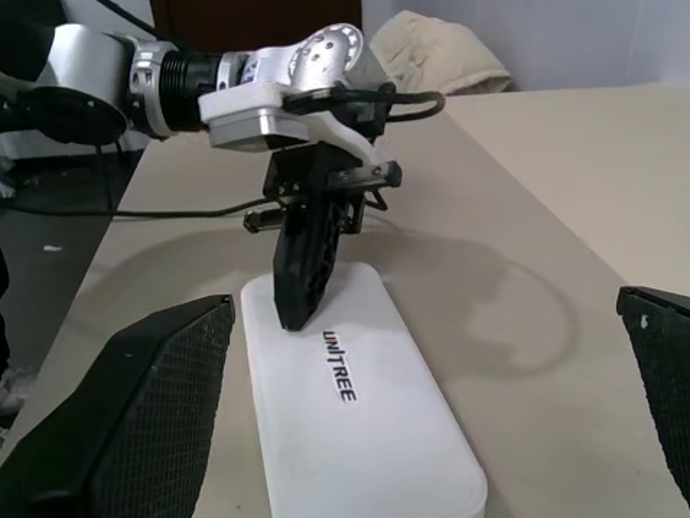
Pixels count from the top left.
1. how far apart point (38,38) and point (325,179)
I need it in centimetres.
19 cm
2. I need the depth offset of point (38,38) relative to the case at (378,449), please. I need it in centimetres.
11 cm
3. I need to know: is point (325,179) nearer the camera than point (158,468) is? Return a boolean.
False
4. What is the distance between the camera and point (415,61)? I need it in centimetres.
116 cm
5. need distance the case at (378,449) to point (158,468)
I need it in centimetres.
17 cm
6. I need to know which is nearer the camera, point (354,498) or point (510,332).
Point (354,498)
7. How far away from the viewer does point (422,266) sit? I need it in centimetres.
39 cm
